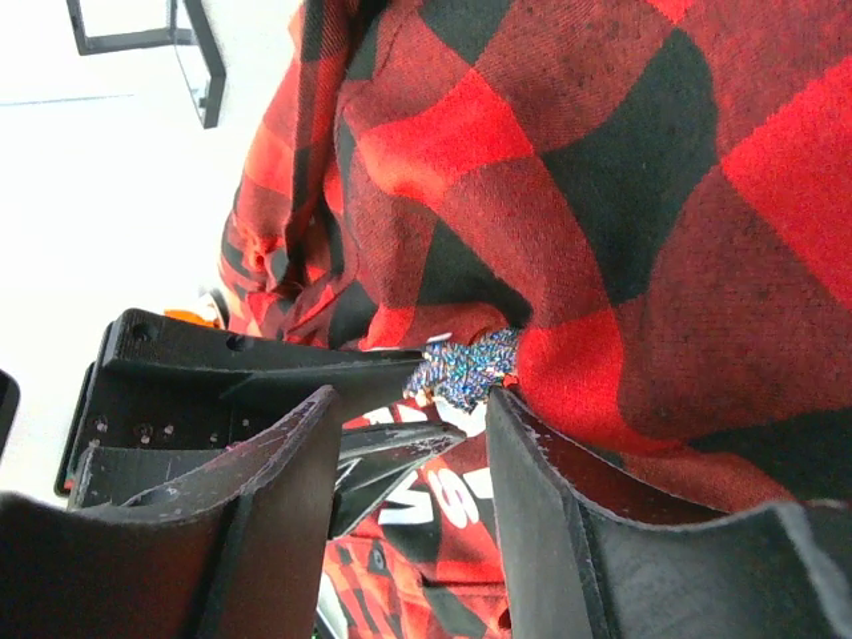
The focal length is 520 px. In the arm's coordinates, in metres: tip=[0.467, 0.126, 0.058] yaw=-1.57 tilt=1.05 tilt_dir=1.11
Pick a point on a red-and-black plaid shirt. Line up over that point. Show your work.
Red-and-black plaid shirt: at (614, 179)
Where the gripper would land: (455, 379)
Offset right in the picture ~ 0.034 m
Offset up in the picture ~ 0.064 m
Picture right, in the arm's axes = (cos(yaw), sin(yaw)) = (cos(-1.57), sin(-1.57)) = (0.001, -1.000)
Picture up, in the arm's axes = (-sin(yaw), cos(yaw)) = (1.000, 0.001)
Move = offset right * picture right + offset up * picture up = 0.034 * (0.001, -1.000) + 0.064 * (1.000, 0.001) = (0.064, -0.034) m
Goal = tip + move = (0.467, 0.126) + (0.064, -0.034) = (0.531, 0.092) m
Distance to move = sqrt(0.064**2 + (-0.034)**2) = 0.072 m
Lined up already (within 0.02 m)? 0.072 >= 0.02, so no
